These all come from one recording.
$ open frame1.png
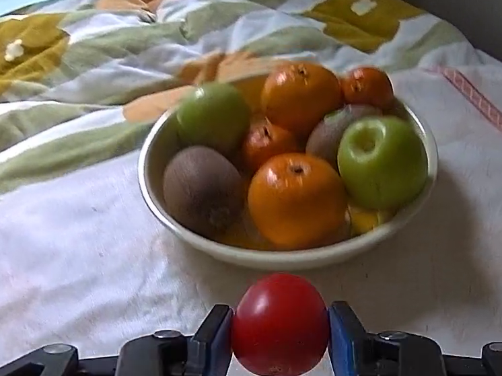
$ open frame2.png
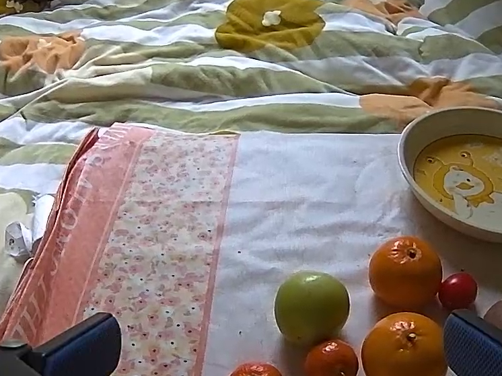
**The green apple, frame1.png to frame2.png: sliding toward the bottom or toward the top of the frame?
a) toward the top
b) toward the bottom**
b)

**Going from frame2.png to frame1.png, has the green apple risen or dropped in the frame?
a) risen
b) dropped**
a)

